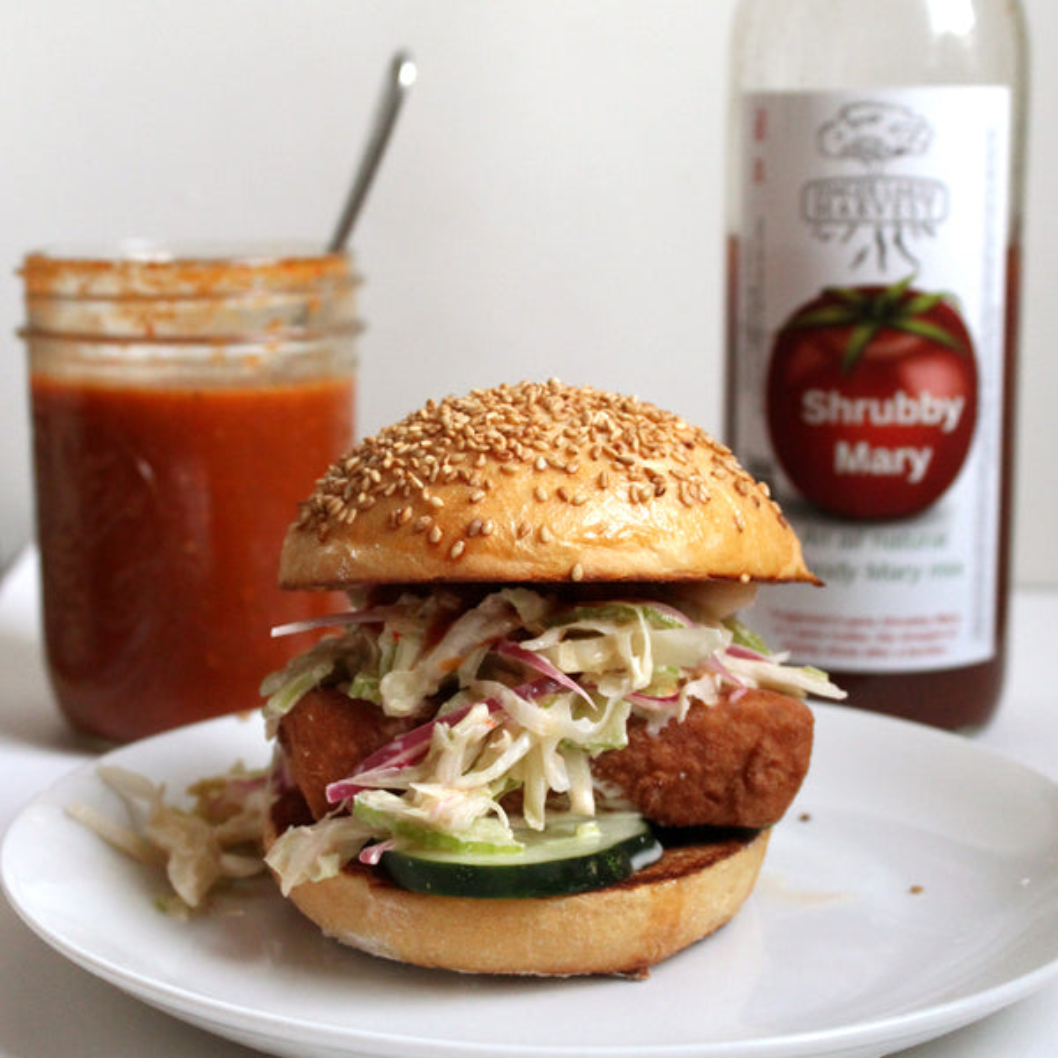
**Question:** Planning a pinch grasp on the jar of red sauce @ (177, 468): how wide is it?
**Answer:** It's about 7.0 cm across.

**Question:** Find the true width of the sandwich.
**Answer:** About 10.5 cm, judging by the image.

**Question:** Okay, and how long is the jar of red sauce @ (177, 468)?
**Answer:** Somewhere around 12.3 cm.

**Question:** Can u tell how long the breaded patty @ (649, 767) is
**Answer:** Roughly 10.3 cm.

